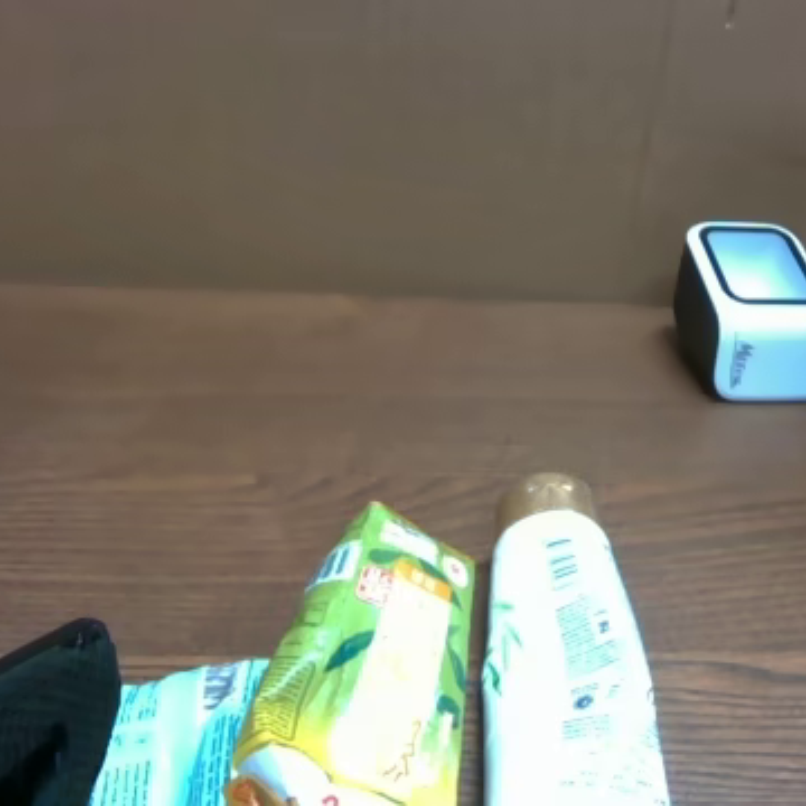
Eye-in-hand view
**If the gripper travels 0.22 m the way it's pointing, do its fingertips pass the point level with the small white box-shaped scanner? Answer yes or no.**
no

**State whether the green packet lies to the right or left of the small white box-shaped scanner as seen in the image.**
left

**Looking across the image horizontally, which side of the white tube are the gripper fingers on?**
left

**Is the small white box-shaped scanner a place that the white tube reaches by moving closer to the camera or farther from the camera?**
farther

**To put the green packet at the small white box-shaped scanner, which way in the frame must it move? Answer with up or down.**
up

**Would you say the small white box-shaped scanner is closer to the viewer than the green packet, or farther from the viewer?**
farther

